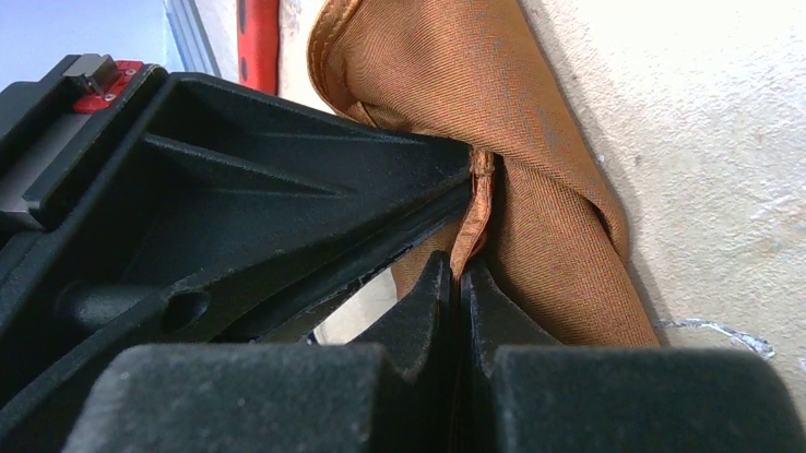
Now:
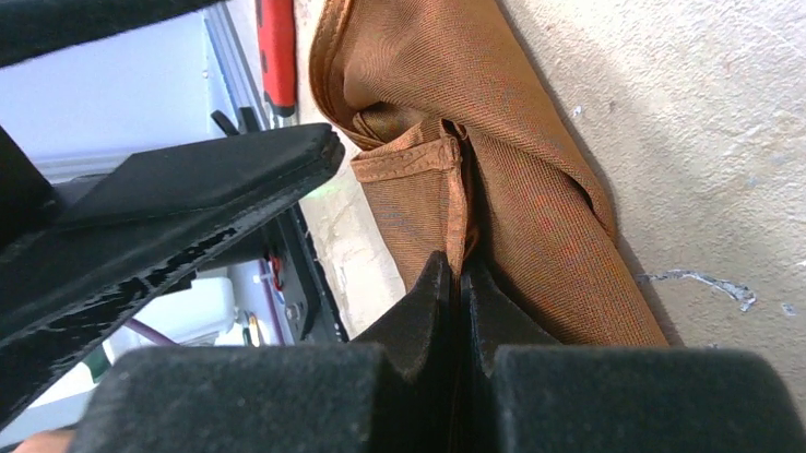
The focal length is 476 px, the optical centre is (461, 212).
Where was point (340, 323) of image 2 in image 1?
[313, 337]
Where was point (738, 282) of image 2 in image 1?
[758, 335]
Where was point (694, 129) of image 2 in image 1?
[721, 191]
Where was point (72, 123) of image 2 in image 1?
hidden
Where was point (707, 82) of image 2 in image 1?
[737, 150]
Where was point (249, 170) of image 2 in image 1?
moved
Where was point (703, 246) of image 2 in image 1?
[725, 299]
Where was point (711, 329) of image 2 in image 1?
hidden
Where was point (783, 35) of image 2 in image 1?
out of view
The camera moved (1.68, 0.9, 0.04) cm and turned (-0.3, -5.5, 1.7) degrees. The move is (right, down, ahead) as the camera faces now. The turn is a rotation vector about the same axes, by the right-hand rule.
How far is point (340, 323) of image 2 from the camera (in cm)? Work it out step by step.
Same point in image 1: (313, 337)
Lens distortion: small
With the camera's turn undone = (313, 337) rotated by (0.3, 5.5, -1.7) degrees = (366, 335)
Disparity in x = 366 - 340 = 26 px
Pixels from centre = 366 - 461 = -95 px
Depth = (focal length × move right - pixels from centre × move ahead) / disparity = (476 × 1.68 - (-95) × 0.04) / 26 = (799.68 - (-3.8)) / 26 = 803.48 / 26 = 30.9 cm
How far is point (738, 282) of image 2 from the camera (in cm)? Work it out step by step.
Same point in image 1: (758, 335)
Lens distortion: small
With the camera's turn undone = (758, 335) rotated by (0.3, 5.5, -1.7) degrees = (829, 331)
Disparity in x = 829 - 738 = 91 px
Pixels from centre = 829 - 461 = 368 px
Depth = (focal length × move right - pixels from centre × move ahead) / disparity = (476 × 1.68 - 368 × 0.04) / 91 = (799.68 - 14.72) / 91 = 784.96 / 91 = 8.6 cm
